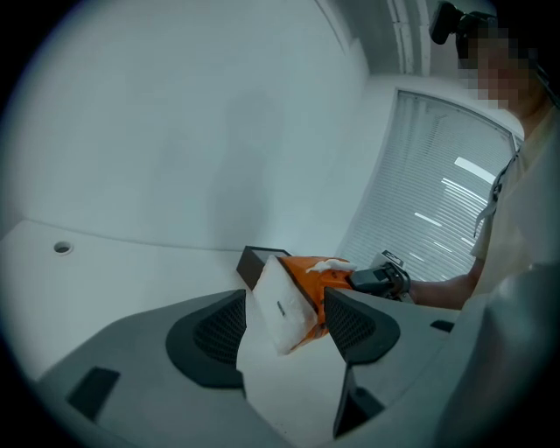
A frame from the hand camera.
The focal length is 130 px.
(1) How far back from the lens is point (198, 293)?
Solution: Depth: 28.5 centimetres.
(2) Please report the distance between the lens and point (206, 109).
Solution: Maybe 28.3 centimetres.
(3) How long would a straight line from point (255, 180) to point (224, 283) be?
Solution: Roughly 39.9 centimetres.
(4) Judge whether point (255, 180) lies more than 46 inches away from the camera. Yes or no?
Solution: no
